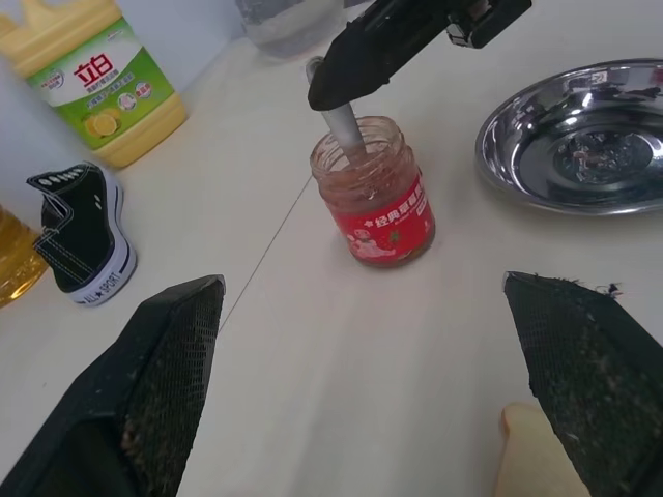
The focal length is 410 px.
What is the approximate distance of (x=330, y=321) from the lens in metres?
0.256

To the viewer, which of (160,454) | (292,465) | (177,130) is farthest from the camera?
(177,130)

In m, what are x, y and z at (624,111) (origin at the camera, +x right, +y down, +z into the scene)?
(0.191, -0.091, 0.264)

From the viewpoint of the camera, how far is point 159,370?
2.56 inches

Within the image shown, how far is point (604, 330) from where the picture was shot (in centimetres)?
6.5

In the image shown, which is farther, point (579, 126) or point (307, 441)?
point (579, 126)

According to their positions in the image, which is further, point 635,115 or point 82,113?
point 82,113

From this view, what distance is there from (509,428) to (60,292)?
436 mm

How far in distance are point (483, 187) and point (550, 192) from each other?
44mm

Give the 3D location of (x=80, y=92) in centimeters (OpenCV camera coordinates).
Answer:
(-32.8, -20.4, 52.5)

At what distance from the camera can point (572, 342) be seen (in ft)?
0.238

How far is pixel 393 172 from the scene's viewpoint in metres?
0.215

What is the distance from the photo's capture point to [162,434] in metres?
0.065

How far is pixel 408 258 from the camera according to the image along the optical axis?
255 millimetres

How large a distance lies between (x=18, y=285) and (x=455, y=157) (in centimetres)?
48.3

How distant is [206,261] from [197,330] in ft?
0.916

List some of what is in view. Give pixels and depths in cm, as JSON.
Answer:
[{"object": "spoon", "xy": [345, 133], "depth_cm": 21.6}, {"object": "jam", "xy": [373, 192], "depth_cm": 21.7}]

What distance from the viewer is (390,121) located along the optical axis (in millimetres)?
228
